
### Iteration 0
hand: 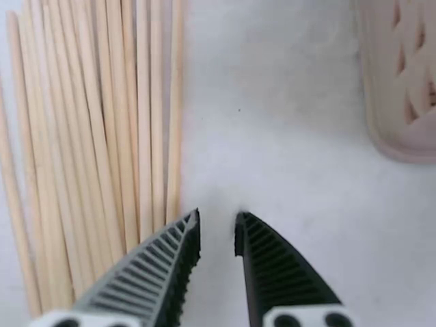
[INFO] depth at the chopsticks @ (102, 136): 16.7 cm.

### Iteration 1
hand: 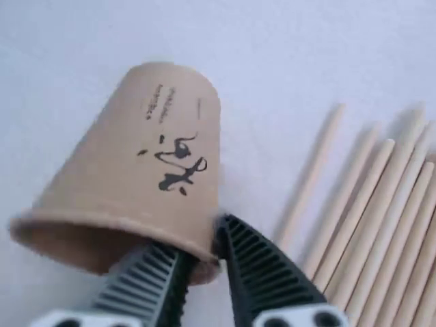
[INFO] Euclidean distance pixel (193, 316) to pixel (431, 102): 16.5 cm.

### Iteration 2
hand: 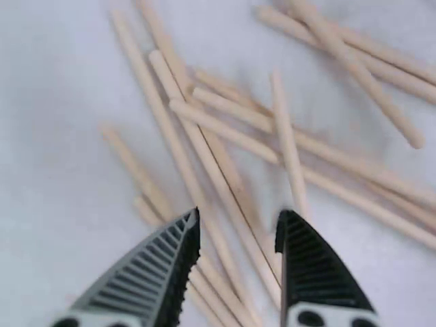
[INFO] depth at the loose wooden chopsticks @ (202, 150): 13.7 cm.
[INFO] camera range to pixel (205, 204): 14.0 cm.
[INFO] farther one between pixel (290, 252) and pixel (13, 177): Pixel (13, 177).
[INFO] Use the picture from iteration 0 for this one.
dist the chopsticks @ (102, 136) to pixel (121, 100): 2.2 cm.
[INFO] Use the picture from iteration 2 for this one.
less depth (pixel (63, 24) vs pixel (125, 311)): Pixel (125, 311).
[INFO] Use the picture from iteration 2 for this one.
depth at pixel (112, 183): 14.3 cm.
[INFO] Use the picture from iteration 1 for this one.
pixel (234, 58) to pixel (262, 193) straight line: 9.3 cm.
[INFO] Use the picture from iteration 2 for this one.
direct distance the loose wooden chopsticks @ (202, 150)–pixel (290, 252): 5.8 cm.
